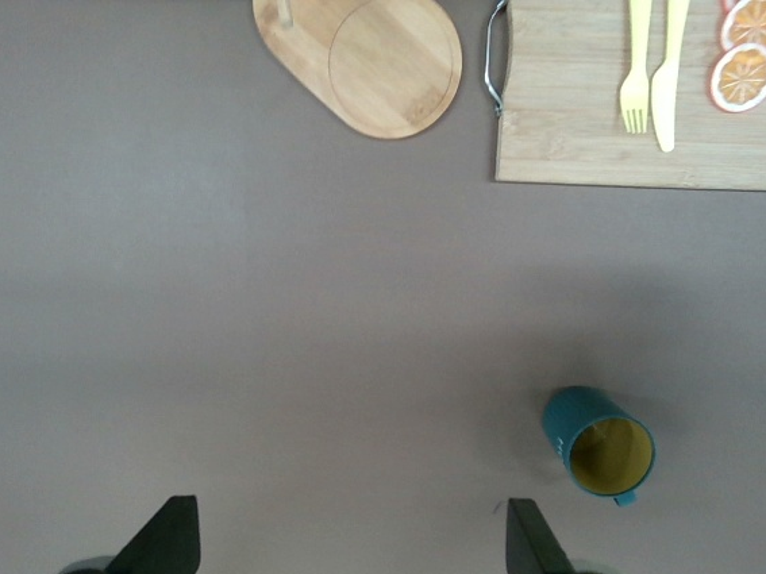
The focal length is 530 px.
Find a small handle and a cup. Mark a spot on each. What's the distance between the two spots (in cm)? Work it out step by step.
Small handle: pixel (499, 111), depth ≈ 50.7 cm
Cup: pixel (607, 451), depth ≈ 54.1 cm
Difference across the image ≈ 35.9 cm
Depth difference = 54.1 - 50.7 = 3.4 cm
Straight-line distance = sqrt(difference across the image^2 + depth difference^2) = sqrt(35.9^2 + 3.4^2) = 36.1 cm
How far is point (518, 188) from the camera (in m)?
0.530
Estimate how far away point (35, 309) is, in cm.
56.7
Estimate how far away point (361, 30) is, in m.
0.498
